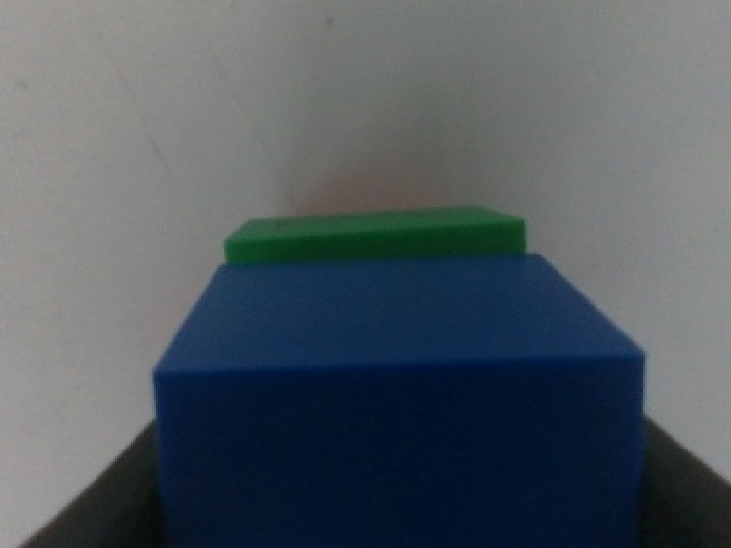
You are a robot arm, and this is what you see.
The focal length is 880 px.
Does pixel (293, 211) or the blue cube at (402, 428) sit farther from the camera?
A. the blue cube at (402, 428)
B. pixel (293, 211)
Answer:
B
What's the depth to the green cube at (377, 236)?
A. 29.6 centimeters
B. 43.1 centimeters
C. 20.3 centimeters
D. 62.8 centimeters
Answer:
C
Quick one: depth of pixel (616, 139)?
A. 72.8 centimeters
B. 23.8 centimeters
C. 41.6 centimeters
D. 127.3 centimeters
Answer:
B
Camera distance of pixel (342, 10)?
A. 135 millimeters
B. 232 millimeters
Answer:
B
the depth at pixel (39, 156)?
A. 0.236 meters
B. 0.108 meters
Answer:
A
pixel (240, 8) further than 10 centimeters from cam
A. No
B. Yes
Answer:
B
